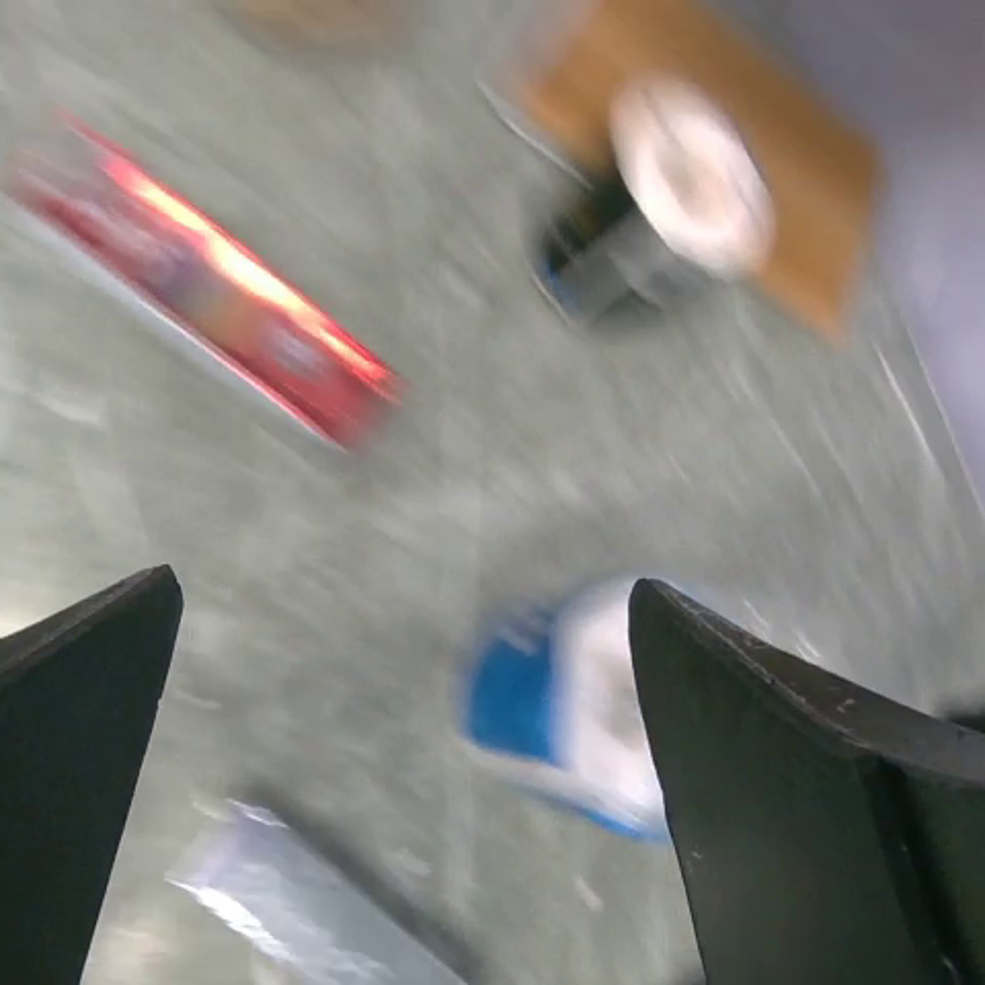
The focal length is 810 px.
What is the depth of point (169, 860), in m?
0.38
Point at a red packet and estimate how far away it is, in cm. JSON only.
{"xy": [218, 298], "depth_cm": 39.9}
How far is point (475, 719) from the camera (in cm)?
43.2
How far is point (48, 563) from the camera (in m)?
0.39
